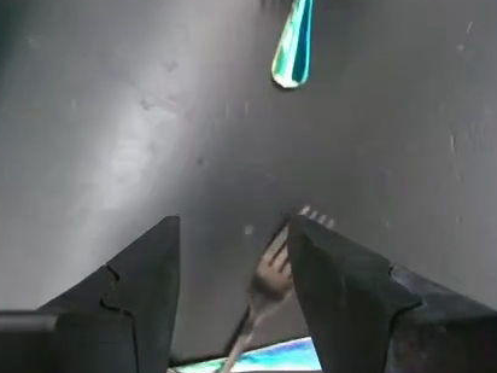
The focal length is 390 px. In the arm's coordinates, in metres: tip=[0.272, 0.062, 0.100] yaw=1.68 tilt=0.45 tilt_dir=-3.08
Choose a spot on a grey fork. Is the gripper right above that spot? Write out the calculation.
Grey fork: pixel (269, 275)
Spot straight below the gripper: (214, 219)
Offset right in the picture ≈ 0.030 m
Offset up in the picture ≈ -0.030 m
Picture right, in the arm's axes = (cos(yaw), sin(yaw)) = (cos(1.68), sin(1.68)) = (-0.109, 0.994)
Picture up, in the arm's axes = (-sin(yaw), cos(yaw)) = (-0.994, -0.109)
Move = offset right × picture right + offset up × picture up = 0.030 × (-0.109, 0.994) + (-0.030) × (-0.994, -0.109) = (0.027, 0.033) m
Target = tip + move = (0.272, 0.062) + (0.027, 0.033) = (0.299, 0.095) m
Length of the move = √(0.027² + 0.033²) = 0.043 m
Lined up (within 0.02 m)? 0.043 ≥ 0.02, so no
